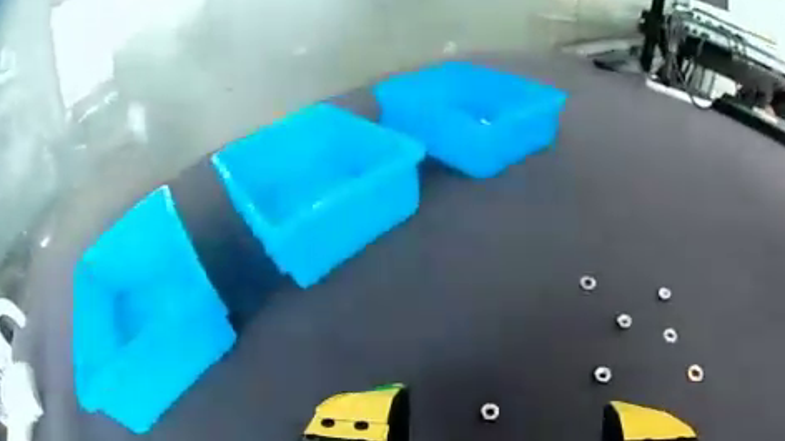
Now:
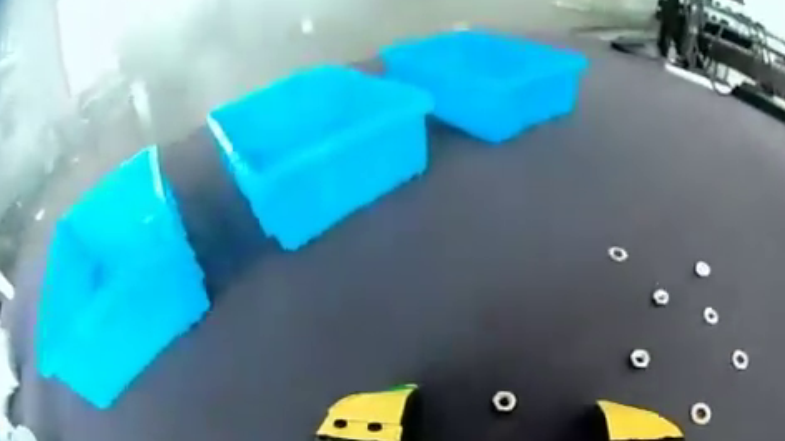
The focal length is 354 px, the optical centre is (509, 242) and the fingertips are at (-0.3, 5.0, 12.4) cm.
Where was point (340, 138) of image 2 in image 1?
[339, 190]
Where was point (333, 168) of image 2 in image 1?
[336, 217]
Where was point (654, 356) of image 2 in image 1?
[615, 373]
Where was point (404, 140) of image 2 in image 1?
[398, 187]
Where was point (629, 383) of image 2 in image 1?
[592, 396]
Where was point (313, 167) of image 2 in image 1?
[318, 218]
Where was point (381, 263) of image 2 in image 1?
[384, 298]
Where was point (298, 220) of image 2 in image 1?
[309, 261]
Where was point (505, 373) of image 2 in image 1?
[490, 388]
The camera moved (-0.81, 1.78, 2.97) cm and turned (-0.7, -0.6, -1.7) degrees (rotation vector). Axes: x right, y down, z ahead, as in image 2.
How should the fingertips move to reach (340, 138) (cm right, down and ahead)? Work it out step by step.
Match in image 1: (339, 190)
Lens distortion: too large to triangulate
Depth ≈ 15.8 cm
Right of the camera ≈ -8.5 cm
Down from the camera ≈ -5.2 cm
Offset = (right, down, depth) - fingertips = (-8.5, -5.2, 15.8) - (-0.3, 5.0, 12.4) = (-8.2, -10.2, 3.4) cm
Between the fingers? no
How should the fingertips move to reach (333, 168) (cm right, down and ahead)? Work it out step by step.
Match in image 1: (336, 217)
Lens distortion: too large to triangulate
Depth ≈ 16.6 cm
Right of the camera ≈ -9.2 cm
Down from the camera ≈ -3.8 cm
Offset = (right, down, depth) - fingertips = (-9.2, -3.8, 16.6) - (-0.3, 5.0, 12.4) = (-8.9, -8.8, 4.2) cm
Between the fingers? no
